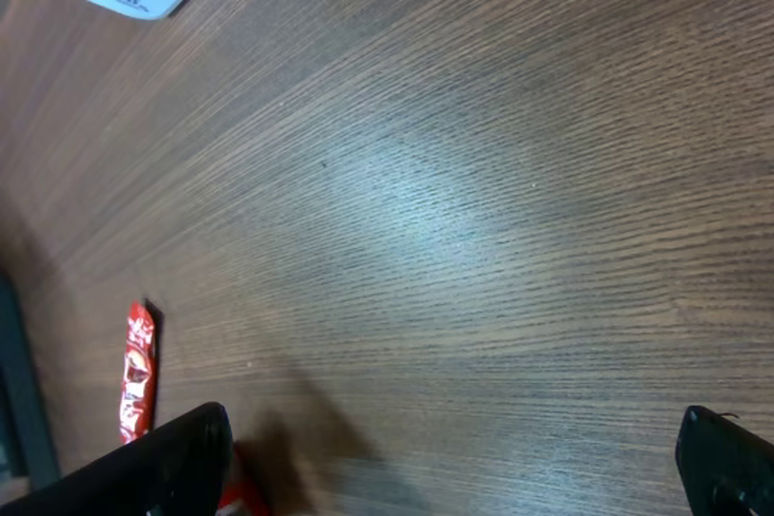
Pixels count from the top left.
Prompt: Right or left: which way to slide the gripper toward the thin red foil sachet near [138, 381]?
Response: left

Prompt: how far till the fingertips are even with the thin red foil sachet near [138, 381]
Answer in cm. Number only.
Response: 23.7

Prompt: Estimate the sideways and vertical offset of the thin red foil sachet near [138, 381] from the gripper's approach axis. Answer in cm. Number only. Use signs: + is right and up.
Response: (-27.0, -18.7)

